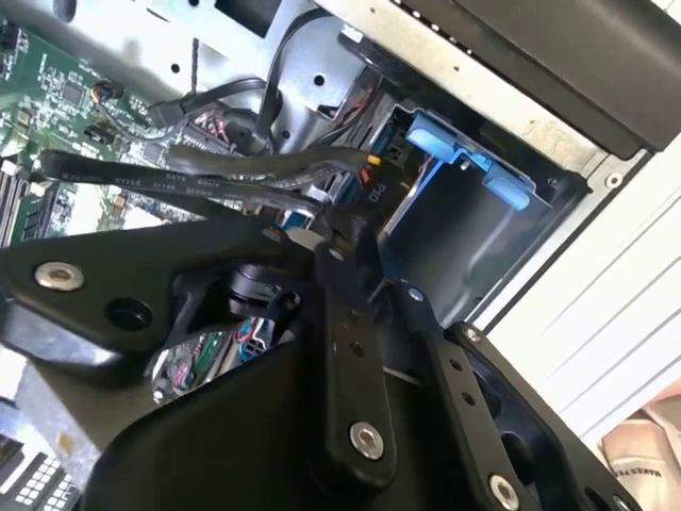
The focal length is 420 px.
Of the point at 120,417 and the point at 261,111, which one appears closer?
the point at 120,417

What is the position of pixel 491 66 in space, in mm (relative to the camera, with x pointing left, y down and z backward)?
(-43, -53, -118)

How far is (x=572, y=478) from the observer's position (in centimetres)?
7.8

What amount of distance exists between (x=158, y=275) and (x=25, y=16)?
28.8cm

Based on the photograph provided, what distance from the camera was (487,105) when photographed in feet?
0.40

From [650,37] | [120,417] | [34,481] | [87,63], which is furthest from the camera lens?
[34,481]

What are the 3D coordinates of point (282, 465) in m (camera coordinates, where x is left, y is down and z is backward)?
(0.008, 0.031, -0.062)

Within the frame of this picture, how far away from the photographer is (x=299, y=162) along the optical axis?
0.461ft

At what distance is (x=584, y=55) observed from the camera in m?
0.11

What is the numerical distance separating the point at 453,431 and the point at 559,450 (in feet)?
0.09

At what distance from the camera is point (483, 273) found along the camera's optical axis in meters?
0.18

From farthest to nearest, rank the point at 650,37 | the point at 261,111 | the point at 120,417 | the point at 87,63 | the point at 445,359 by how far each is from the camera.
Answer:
the point at 87,63
the point at 261,111
the point at 650,37
the point at 445,359
the point at 120,417

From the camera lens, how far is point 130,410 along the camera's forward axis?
0.06 metres

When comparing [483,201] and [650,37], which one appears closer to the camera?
[650,37]

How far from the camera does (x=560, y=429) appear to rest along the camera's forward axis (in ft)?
0.29

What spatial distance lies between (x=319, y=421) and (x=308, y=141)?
245mm

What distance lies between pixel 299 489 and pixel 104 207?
298 millimetres

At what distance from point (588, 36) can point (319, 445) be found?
0.12m

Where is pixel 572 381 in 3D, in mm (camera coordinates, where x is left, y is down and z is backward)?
(-213, 116, -381)

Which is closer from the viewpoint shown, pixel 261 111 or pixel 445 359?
pixel 445 359

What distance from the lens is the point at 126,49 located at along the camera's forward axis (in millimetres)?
267

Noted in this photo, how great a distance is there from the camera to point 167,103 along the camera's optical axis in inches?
9.65

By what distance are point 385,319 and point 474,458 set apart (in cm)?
5.3
